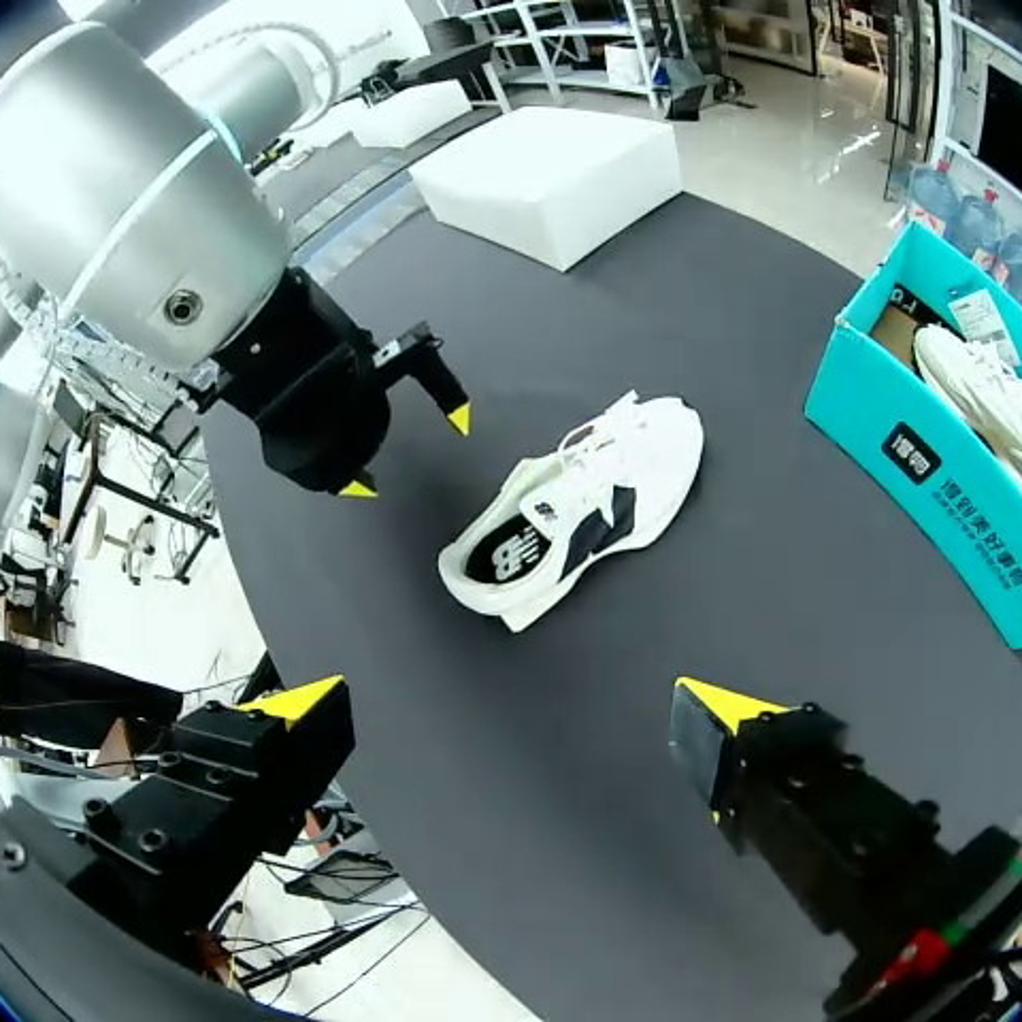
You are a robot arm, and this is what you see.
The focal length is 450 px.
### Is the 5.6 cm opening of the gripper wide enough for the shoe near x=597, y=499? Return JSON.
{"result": false}

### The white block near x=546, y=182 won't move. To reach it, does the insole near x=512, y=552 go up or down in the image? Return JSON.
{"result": "up"}

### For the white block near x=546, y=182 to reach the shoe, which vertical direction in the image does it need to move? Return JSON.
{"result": "down"}

